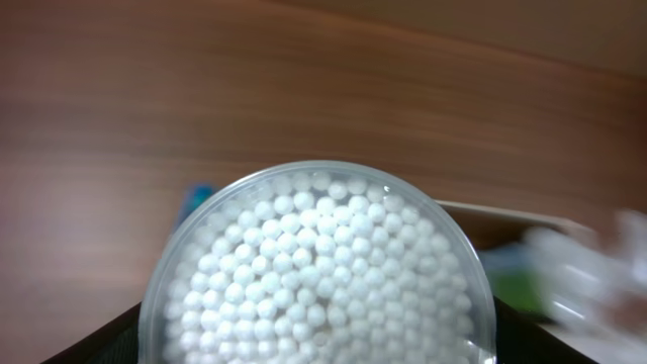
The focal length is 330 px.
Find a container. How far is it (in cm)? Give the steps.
Position in the image: (167, 347)
Opposite edges: (160, 261), (478, 262)
Size in the image = √((478 - 160)² + (262 - 261)²) = 318 px
True size ≈ 7.6 cm
Distance from the camera = focal length · true size / size in the image = 330 · 7.6 / 318 = 7.9 cm
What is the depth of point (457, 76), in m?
0.434
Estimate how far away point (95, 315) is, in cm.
28.1
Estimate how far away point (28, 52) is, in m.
0.339
